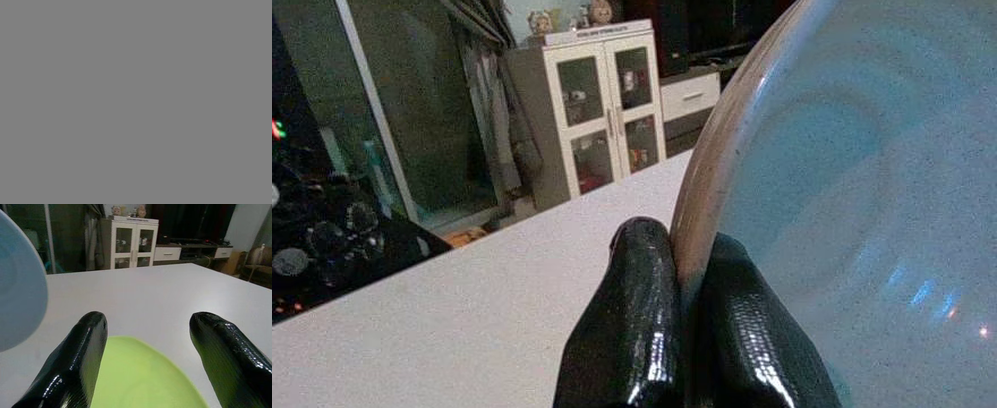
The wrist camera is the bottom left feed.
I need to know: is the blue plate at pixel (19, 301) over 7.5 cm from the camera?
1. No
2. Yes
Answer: 2.
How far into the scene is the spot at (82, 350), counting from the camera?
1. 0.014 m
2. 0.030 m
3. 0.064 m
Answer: 3.
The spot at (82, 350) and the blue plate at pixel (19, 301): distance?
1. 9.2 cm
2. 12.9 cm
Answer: 2.
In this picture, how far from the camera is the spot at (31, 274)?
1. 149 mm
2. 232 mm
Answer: 1.
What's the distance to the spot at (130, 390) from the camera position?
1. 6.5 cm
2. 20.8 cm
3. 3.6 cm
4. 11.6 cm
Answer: 2.
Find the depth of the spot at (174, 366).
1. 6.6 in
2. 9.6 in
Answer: 2.
